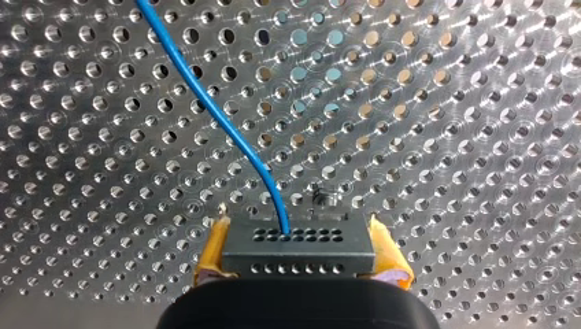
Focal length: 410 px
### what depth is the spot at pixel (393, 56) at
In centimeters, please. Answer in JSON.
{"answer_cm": 23.1}

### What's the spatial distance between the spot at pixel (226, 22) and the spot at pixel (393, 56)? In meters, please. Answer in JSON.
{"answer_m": 0.095}

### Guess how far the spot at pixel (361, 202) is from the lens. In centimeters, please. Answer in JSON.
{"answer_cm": 27.3}

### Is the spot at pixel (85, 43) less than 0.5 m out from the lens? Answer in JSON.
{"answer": true}

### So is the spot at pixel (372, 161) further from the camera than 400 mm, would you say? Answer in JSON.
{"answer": false}

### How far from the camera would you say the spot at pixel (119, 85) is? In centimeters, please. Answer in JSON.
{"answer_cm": 25.0}

